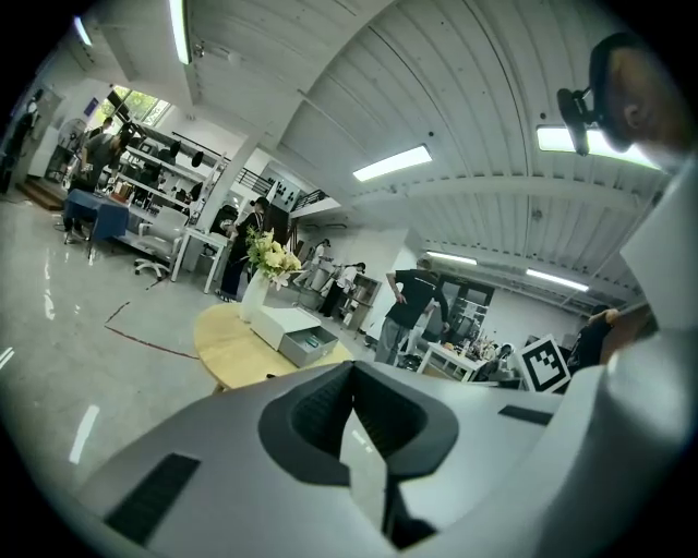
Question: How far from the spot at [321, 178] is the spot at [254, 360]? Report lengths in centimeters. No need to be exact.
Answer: roughly 372 cm

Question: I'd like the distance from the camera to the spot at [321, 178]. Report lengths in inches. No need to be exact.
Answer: roughly 125 in

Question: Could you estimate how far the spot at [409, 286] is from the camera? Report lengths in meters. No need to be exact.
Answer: roughly 1.77 m

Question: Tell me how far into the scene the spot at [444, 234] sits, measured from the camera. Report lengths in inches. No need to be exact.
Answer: roughly 132 in

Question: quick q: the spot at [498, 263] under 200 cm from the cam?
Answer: no

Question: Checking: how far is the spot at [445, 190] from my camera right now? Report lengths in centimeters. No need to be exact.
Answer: roughly 193 cm

